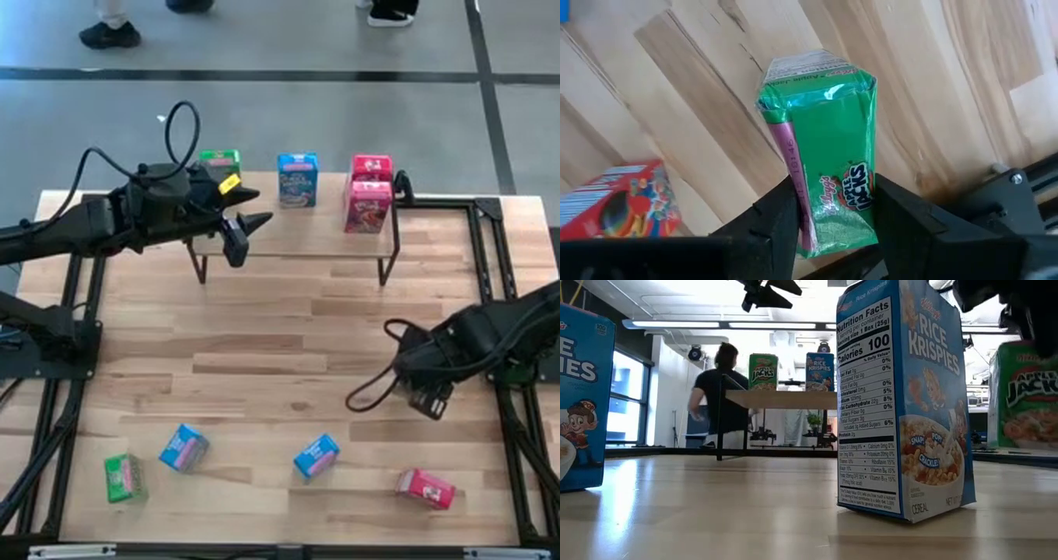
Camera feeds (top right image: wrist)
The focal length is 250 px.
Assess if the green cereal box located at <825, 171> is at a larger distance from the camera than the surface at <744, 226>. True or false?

true

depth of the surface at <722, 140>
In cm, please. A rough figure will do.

Roughly 24 cm.

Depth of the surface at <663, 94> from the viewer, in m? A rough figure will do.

Its depth is about 0.23 m.

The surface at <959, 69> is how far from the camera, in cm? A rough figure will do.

Looks like 23 cm.

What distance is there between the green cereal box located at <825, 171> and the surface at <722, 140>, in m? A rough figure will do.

Straight line: 0.18 m.

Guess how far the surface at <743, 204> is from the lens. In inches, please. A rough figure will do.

11 in.

